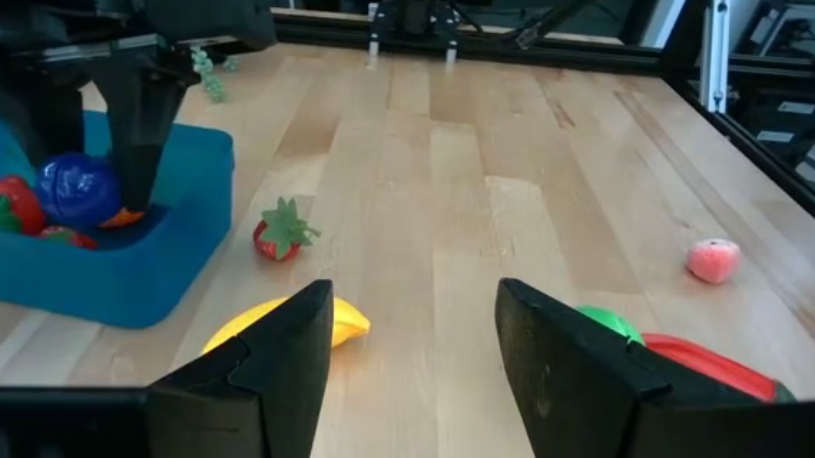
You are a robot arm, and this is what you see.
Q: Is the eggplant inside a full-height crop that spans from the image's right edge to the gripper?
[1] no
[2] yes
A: [1] no
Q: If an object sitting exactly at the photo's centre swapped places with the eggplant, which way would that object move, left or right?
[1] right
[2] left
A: [2] left
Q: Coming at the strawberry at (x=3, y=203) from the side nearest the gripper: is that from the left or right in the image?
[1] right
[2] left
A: [1] right
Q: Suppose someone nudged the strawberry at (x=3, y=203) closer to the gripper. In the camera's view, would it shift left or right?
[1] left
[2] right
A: [2] right
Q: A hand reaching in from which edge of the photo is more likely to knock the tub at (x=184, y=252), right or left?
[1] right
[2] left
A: [2] left
